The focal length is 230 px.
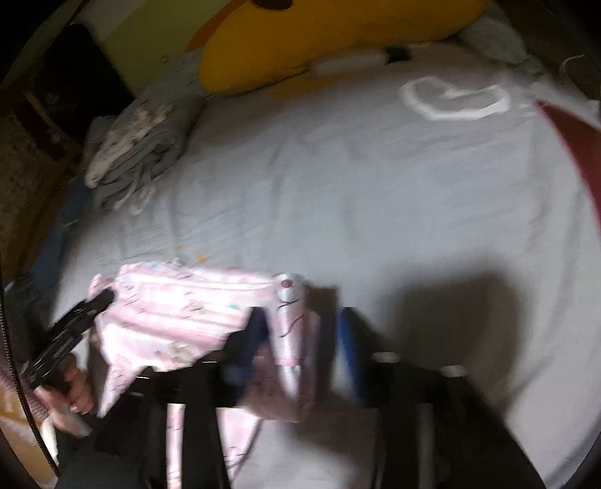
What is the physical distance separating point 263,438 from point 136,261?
236 mm

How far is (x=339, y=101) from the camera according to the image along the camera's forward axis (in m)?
0.230

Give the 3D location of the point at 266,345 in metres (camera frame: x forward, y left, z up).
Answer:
(0.101, 0.016, -0.043)

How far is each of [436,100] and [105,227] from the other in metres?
0.579

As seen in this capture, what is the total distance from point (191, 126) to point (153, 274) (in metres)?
0.354

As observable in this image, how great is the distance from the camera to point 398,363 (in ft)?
0.238

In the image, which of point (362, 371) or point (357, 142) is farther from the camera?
point (357, 142)

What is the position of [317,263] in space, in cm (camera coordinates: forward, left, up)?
(14.0, -1.1, -0.6)

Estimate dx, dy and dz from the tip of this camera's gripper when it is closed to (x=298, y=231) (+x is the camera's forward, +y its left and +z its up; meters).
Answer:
(0.028, 0.002, 0.052)

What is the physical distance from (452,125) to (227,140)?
27.3cm

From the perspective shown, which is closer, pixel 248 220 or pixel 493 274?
pixel 493 274

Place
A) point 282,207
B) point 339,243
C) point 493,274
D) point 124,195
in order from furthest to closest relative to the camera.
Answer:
point 124,195, point 282,207, point 339,243, point 493,274

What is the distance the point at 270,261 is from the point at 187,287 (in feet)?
0.199

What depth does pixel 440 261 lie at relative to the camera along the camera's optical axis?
11.2 centimetres

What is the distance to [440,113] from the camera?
0.159 meters

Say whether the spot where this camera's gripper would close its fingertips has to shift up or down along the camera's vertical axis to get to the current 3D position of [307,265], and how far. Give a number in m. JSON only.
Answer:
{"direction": "up", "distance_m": 0.029}

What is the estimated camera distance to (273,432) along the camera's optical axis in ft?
0.336

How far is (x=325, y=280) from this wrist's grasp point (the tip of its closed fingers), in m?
0.025

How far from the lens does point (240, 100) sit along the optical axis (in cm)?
35.2

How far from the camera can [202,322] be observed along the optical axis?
0.131m

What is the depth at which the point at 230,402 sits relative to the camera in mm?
68

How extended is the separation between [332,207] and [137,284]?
174mm

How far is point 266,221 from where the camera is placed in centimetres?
17.3

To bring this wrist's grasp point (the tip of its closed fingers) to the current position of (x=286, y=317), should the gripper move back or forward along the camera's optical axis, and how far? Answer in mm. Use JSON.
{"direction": "back", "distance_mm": 28}

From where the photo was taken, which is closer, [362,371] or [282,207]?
[362,371]

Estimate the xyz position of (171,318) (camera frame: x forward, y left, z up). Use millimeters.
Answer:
(137, 89, -45)

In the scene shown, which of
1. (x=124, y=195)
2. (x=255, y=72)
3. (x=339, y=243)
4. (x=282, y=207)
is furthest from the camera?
(x=124, y=195)
